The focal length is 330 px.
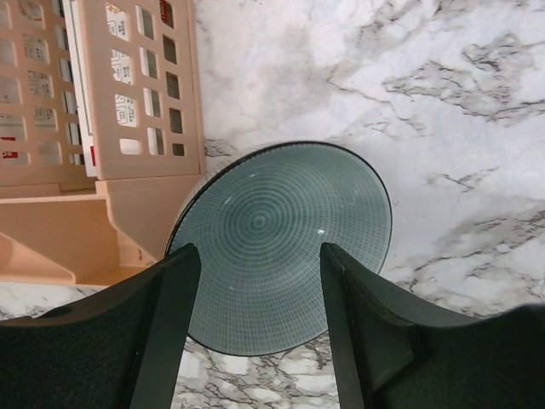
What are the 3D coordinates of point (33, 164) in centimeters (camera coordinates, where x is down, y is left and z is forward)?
(-2.6, 14.2, 19.4)

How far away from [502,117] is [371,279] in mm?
133

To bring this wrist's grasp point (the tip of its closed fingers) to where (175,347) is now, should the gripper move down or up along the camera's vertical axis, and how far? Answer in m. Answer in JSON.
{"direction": "down", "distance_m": 0.028}

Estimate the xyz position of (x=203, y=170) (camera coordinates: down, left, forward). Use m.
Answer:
(-0.026, 0.048, 0.224)

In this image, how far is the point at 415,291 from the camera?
19.5 centimetres

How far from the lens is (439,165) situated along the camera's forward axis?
18.3 centimetres

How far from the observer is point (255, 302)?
0.610ft

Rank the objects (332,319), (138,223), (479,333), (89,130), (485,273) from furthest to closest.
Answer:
1. (89,130)
2. (485,273)
3. (138,223)
4. (332,319)
5. (479,333)

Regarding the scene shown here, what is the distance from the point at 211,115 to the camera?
8.69 inches

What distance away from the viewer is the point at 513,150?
17.1cm

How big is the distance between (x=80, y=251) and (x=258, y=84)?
16.1cm

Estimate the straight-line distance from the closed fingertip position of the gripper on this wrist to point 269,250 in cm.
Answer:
4.2

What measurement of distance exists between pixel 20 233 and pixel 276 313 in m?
0.150

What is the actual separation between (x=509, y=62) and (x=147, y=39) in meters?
0.188

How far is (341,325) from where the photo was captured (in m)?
0.107

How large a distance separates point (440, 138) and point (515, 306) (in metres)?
0.103

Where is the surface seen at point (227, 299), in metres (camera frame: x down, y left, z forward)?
(0.049, 0.026, 0.179)

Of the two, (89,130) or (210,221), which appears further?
(89,130)

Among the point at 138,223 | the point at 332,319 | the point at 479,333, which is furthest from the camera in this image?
the point at 138,223

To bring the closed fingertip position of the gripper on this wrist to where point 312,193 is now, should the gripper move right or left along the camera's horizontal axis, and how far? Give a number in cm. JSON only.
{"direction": "right", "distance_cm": 2.7}

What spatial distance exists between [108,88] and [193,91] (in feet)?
0.242

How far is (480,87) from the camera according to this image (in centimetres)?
17.2

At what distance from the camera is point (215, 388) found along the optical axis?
9.78 inches

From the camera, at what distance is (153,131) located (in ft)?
0.601

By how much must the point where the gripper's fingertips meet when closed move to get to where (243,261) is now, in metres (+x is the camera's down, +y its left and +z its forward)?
(0.010, 0.010, 0.036)

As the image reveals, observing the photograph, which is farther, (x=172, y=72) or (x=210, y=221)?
(x=172, y=72)
